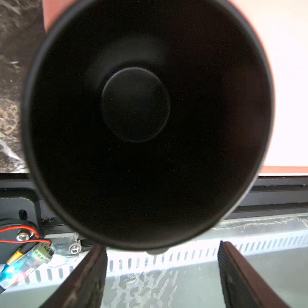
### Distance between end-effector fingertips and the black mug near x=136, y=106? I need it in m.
0.100 m

